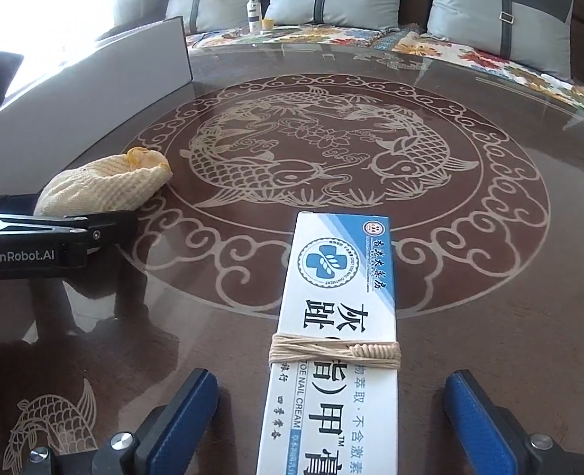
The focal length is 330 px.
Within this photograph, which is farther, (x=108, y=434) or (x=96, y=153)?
(x=96, y=153)

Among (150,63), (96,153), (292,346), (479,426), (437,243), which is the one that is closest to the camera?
(479,426)

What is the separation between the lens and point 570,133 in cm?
27.2

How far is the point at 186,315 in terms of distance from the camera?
0.142 metres

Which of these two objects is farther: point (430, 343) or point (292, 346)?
point (430, 343)

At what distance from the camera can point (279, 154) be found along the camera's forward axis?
0.757 feet

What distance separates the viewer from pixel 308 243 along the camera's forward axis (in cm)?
13.1

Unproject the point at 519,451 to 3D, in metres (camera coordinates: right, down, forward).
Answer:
(0.054, 0.050, 0.051)

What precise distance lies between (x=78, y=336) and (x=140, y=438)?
0.324 ft

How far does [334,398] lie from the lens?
0.087 metres

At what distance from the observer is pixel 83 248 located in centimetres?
13.1

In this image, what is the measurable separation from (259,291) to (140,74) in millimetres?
335

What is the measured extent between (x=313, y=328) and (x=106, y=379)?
3.94 inches

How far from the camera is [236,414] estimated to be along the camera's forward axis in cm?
10.8

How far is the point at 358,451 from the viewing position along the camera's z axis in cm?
7.5

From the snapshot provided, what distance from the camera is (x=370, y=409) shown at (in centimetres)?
8.4

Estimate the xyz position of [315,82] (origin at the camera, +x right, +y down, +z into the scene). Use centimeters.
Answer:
(2.3, -18.0, 34.6)

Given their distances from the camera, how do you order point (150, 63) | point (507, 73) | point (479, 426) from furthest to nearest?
point (507, 73), point (150, 63), point (479, 426)

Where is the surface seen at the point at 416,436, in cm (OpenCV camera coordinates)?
(4.4, 7.0, 9.4)

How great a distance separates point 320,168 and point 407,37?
0.999 metres

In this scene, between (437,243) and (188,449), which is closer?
(188,449)

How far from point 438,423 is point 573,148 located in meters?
0.336

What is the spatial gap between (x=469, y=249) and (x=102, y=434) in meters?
0.199
